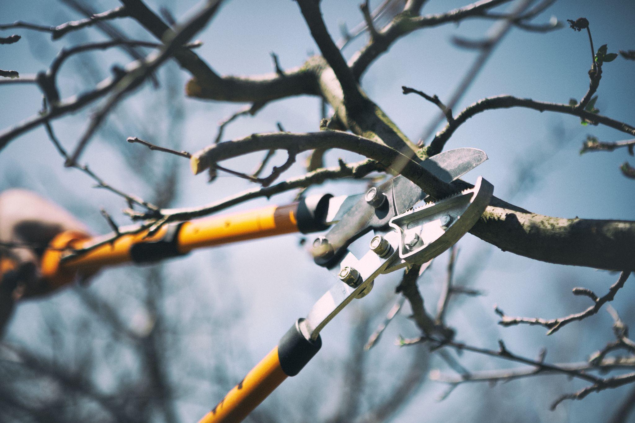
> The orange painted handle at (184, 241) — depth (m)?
about 0.534 metres
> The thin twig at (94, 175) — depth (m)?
about 0.481 metres
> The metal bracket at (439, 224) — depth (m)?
about 0.363 metres
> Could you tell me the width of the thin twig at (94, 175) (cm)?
about 0.5 centimetres
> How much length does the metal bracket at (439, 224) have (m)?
about 0.090 metres
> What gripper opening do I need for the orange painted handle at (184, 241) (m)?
about 0.029 metres
